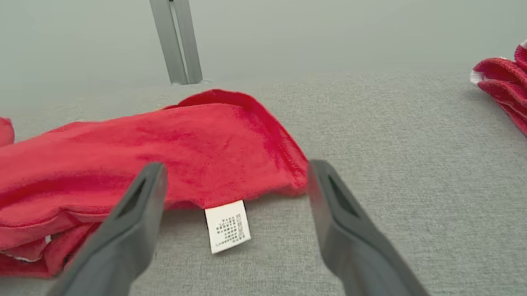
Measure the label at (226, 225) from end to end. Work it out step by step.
Physical size ≈ 2.8 cm
Edges: (223, 206), (231, 247)
Apparent size = √((231 - 223)² + (247 - 206)²) = 42 px
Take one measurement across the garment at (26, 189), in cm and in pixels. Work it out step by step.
Physical size ≈ 8.8 cm
Edges: (17, 143), (43, 276)
Apparent size = √((43 - 17)² + (276 - 143)²) = 136 px
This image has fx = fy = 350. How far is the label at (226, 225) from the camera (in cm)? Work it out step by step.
Distance = focal length × physical size / apparent size = 350 × 2.8 / 42 = 23.3 cm
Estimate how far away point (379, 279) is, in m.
0.070
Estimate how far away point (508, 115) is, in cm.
30.5
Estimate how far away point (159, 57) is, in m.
0.777
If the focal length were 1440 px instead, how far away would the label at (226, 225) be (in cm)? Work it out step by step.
Distance = focal length × physical size / apparent size = 1440 × 2.8 / 42 = 96.0 cm
